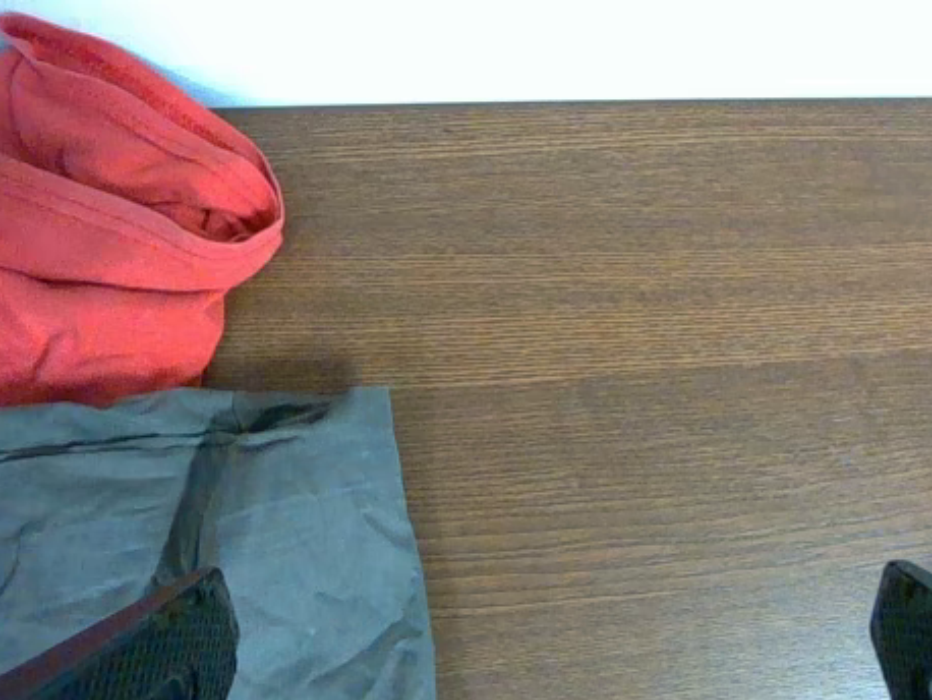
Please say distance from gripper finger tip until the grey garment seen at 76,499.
About 0.242 meters from the grey garment seen at 76,499.
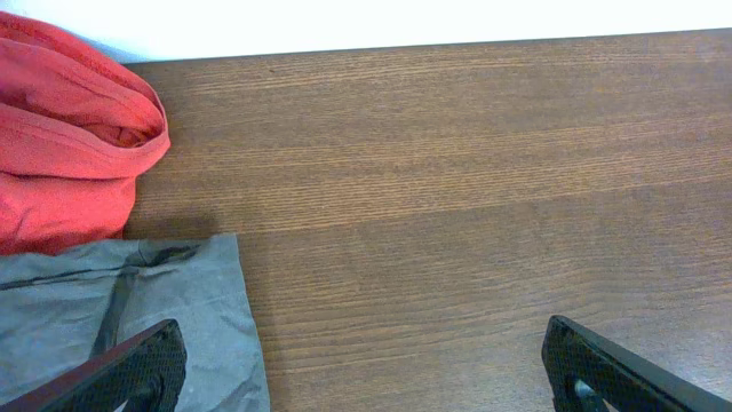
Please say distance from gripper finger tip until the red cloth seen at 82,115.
About 0.272 meters from the red cloth seen at 82,115.
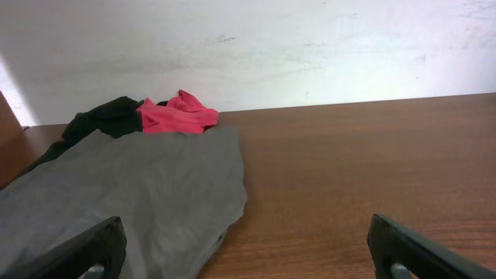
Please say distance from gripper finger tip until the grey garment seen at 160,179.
About 0.276 meters from the grey garment seen at 160,179.
